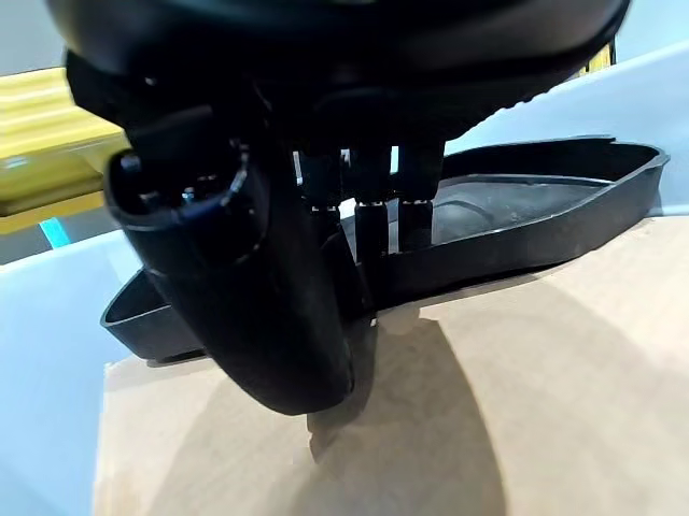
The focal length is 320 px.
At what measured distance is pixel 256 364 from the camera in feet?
0.220

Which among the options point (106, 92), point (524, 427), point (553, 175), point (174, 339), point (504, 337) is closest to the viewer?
point (106, 92)

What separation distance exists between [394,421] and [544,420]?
0.121 feet

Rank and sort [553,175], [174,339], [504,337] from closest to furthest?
[504,337], [174,339], [553,175]

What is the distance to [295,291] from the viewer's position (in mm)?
62

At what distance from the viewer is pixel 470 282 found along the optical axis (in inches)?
5.21

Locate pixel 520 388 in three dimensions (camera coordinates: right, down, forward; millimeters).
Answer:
(48, 34, 88)

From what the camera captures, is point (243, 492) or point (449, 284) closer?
point (243, 492)

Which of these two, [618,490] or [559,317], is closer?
[618,490]

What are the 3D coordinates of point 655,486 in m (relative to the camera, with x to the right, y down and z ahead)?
(0.059, 0.042, 0.060)

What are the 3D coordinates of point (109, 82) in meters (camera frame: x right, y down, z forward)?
(-0.036, -0.028, 0.050)

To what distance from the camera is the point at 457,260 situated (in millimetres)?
129

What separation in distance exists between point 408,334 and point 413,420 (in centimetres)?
3.4

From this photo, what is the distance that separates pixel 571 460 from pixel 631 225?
118 millimetres

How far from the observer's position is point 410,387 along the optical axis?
3.89 inches

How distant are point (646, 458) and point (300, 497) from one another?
0.075 meters

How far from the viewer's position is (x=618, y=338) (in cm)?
9.4

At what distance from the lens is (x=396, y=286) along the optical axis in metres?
0.134

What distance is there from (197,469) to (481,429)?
81 millimetres

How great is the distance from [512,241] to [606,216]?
0.043 m

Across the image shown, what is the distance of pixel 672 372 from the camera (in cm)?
8.1

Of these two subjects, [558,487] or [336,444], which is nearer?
[558,487]

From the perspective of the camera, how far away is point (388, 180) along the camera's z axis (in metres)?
0.118
